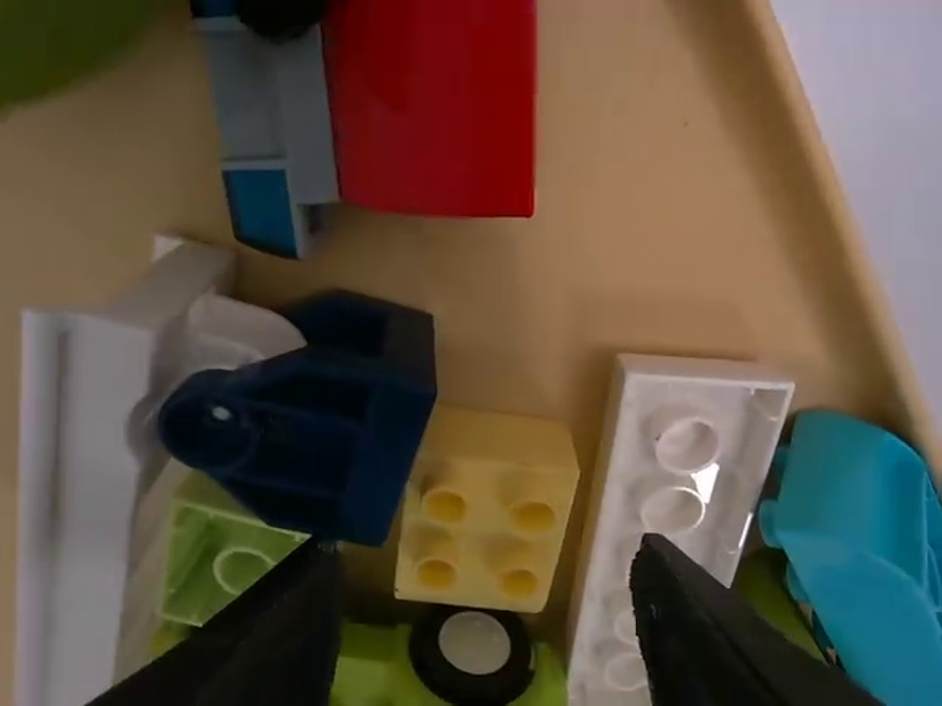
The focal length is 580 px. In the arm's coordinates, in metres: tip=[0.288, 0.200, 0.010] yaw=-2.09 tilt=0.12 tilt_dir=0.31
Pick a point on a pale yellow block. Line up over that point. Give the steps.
Pale yellow block: pixel (486, 508)
Spot straight below the gripper: (494, 504)
Gap right in the image ~ -0.001 m
Gap up in the image ~ -0.002 m
Image right, in the arm's axes = (cos(yaw), sin(yaw)) = (cos(-2.09), sin(-2.09)) = (-0.496, -0.868)
Image up, in the arm's axes = (-sin(yaw), cos(yaw)) = (0.868, -0.496)
Move = gap right * image right + gap up * image up = -0.001 * (-0.496, -0.868) + (-0.002) * (0.868, -0.496) = (-0.001, 0.002) m
Target = tip + move = (0.288, 0.200) + (-0.001, 0.002) = (0.287, 0.202) m
Distance to move = sqrt((-0.001)**2 + 0.002**2) = 0.002 m
Lined up before the move (within 0.02 m)? 0.002 < 0.02, so yes
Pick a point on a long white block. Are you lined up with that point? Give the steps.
Long white block: pixel (670, 508)
Spot straight below the gripper: (494, 504)
Gap right in the image ~ 0.037 m
Gap up in the image ~ -0.009 m
Image right, in the arm's axes = (cos(yaw), sin(yaw)) = (cos(-2.09), sin(-2.09)) = (-0.496, -0.868)
Image up, in the arm's axes = (-sin(yaw), cos(yaw)) = (0.868, -0.496)
Move = gap right * image right + gap up * image up = 0.037 * (-0.496, -0.868) + (-0.009) * (0.868, -0.496) = (-0.026, -0.028) m
Target = tip + move = (0.288, 0.200) + (-0.026, -0.028) = (0.262, 0.172) m
Distance to move = sqrt((-0.026)**2 + (-0.028)**2) = 0.038 m
Lined up (within 0.02 m)? 0.038 >= 0.02, so no
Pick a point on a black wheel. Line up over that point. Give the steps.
Black wheel: pixel (471, 653)
Spot straight below the gripper: (494, 504)
Gap right in the image ~ -0.006 m
Gap up in the image ~ -0.045 m
Image right, in the arm's axes = (cos(yaw), sin(yaw)) = (cos(-2.09), sin(-2.09)) = (-0.496, -0.868)
Image up, in the arm's axes = (-sin(yaw), cos(yaw)) = (0.868, -0.496)
Move = gap right * image right + gap up * image up = -0.006 * (-0.496, -0.868) + (-0.045) * (0.868, -0.496) = (-0.036, 0.028) m
Target = tip + move = (0.288, 0.200) + (-0.036, 0.028) = (0.252, 0.228) m
Distance to move = sqrt((-0.036)**2 + 0.028**2) = 0.046 m
Lined up before the move (within 0.02 m)? 0.046 >= 0.02, so no
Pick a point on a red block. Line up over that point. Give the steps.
Red block: pixel (434, 111)
Spot straight below the gripper: (494, 504)
Gap right in the image ~ -0.007 m
Gap up in the image ~ 0.070 m
Image right, in the arm's axes = (cos(yaw), sin(yaw)) = (cos(-2.09), sin(-2.09)) = (-0.496, -0.868)
Image up, in the arm's axes = (-sin(yaw), cos(yaw)) = (0.868, -0.496)
Move = gap right * image right + gap up * image up = -0.007 * (-0.496, -0.868) + 0.070 * (0.868, -0.496) = (0.064, -0.029) m
Target = tip + move = (0.288, 0.200) + (0.064, -0.029) = (0.352, 0.171) m
Distance to move = sqrt(0.064**2 + (-0.029)**2) = 0.070 m
Lined up before the move (within 0.02 m)? 0.070 >= 0.02, so no
